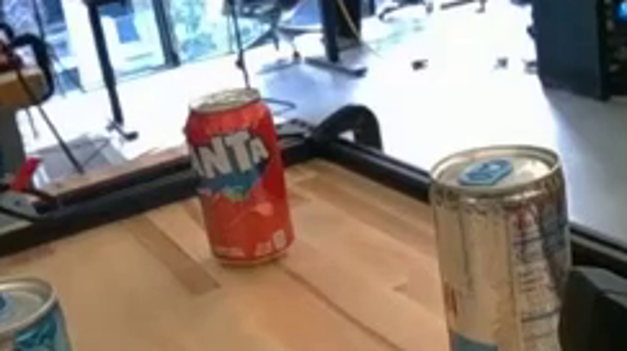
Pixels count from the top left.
> Under the convention that brightness falls off with distance from the lens in a depth image, which object shows up more dimly, the silver can near column 496, row 187 or the red can near column 233, row 143?
the red can
> In a camera frame with z pointing forward, is the z-offset from the red can near column 233, row 143 to the silver can near column 496, row 187 positive or negative?
negative
> To give the red can near column 233, row 143 more sideways clearance from the silver can near column 496, row 187, which way should the red can near column 233, row 143 be slid in the image, left or right?
left
> If the robot grabbed the red can near column 233, row 143 when it meant to grab the silver can near column 496, row 187, did it err to the left or right?
left
